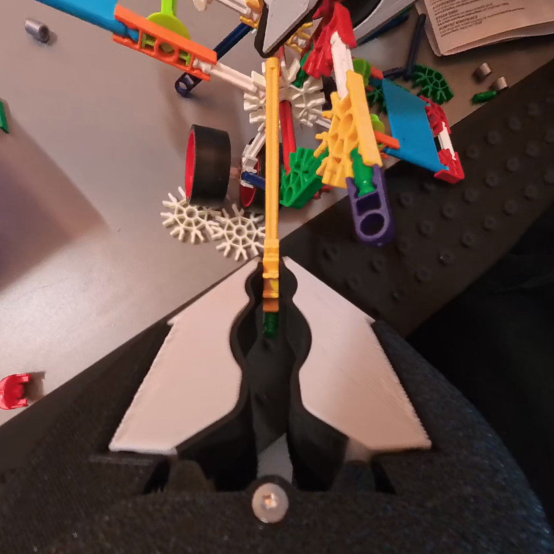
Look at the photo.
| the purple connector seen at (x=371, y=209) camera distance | 98mm. |
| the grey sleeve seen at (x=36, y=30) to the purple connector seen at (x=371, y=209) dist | 250mm. |
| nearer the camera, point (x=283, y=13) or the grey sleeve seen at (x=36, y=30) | Point (x=283, y=13). |
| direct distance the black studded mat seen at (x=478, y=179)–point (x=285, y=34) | 175mm. |
